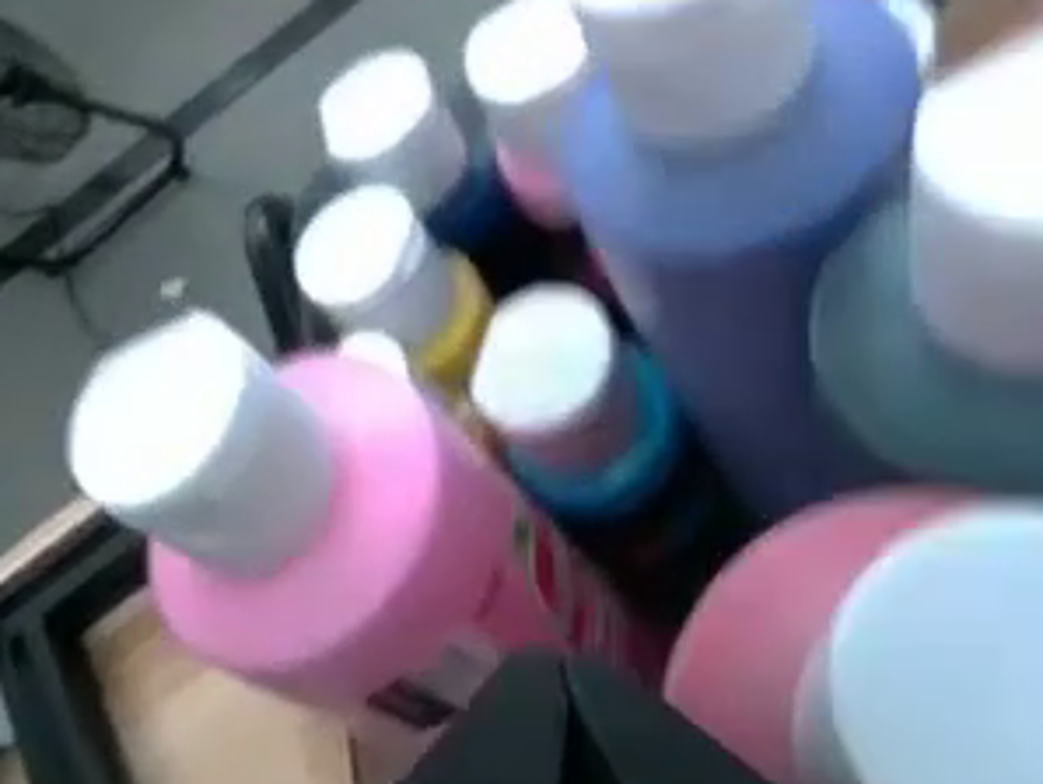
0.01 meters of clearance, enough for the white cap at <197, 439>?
nope
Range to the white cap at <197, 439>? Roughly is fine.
Somewhere near 0.14 meters.
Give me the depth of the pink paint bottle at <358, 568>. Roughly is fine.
Around 0.15 meters.
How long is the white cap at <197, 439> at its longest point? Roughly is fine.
0.04 meters or so.
